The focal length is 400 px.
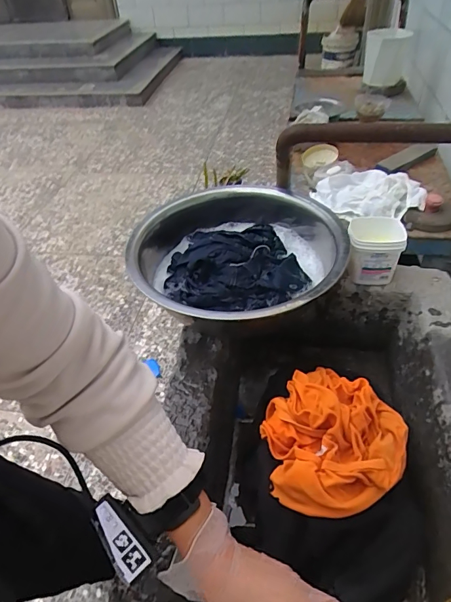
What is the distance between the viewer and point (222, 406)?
0.676 metres

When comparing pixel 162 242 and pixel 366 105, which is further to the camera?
pixel 366 105

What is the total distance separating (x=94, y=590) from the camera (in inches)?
41.21

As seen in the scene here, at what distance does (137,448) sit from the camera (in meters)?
0.342

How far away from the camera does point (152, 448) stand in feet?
1.135

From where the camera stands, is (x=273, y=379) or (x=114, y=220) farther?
(x=114, y=220)

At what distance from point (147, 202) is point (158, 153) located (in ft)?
1.822

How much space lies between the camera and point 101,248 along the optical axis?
82.40 inches

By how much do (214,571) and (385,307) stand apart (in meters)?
0.586

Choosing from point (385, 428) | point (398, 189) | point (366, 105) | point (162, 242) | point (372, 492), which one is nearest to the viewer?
point (372, 492)

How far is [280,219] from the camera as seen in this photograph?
84.1cm

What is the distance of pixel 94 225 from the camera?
91.10 inches

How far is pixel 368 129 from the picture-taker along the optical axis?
639mm

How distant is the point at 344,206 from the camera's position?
99.5 centimetres

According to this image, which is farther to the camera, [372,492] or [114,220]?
[114,220]

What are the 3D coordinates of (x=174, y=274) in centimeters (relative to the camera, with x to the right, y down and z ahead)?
(-9.2, -4.8, 73.5)

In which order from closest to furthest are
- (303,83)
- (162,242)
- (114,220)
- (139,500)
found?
(139,500) → (162,242) → (303,83) → (114,220)

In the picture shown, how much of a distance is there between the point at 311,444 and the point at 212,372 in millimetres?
194

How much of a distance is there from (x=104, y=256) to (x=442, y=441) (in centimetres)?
181.0

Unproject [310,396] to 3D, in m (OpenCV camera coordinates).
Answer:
(0.115, 0.129, 0.547)

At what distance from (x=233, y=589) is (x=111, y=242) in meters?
1.945

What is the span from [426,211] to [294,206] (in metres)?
0.366

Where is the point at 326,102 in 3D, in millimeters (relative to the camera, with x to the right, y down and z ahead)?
(325, -637, 1298)
